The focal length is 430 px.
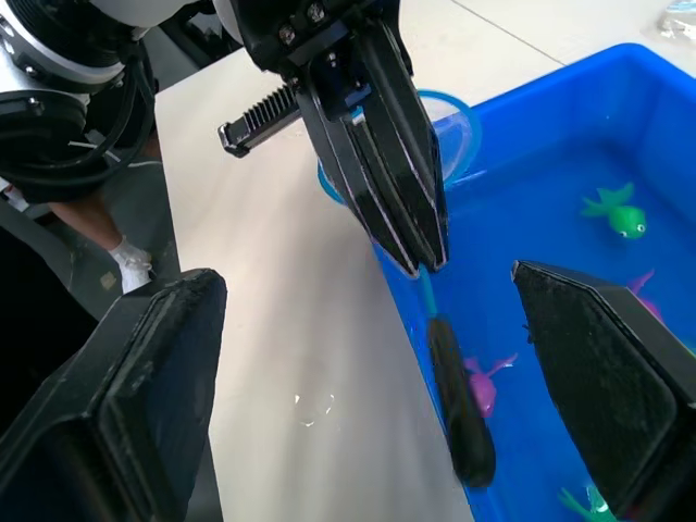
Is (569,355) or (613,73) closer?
(569,355)

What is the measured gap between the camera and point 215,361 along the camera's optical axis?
8.6 centimetres

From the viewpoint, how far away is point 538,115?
0.264 meters

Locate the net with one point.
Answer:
(440, 337)

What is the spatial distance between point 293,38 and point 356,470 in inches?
8.54

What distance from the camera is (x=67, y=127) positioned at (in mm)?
258

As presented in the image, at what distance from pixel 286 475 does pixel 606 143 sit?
295 millimetres

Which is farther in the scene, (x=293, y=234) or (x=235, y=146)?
(x=293, y=234)

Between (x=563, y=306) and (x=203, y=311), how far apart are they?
67mm

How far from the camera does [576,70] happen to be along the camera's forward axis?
25.2 cm

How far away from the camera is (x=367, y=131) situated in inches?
5.15

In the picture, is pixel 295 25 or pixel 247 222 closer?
pixel 295 25

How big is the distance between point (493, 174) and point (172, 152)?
1.317 ft

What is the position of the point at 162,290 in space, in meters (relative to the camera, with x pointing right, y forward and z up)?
(-0.033, 0.076, -0.006)

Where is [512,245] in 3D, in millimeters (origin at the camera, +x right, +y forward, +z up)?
(104, 270, 8)

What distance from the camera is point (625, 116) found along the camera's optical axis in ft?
0.891

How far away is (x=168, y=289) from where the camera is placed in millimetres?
77

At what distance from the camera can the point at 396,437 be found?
241 millimetres
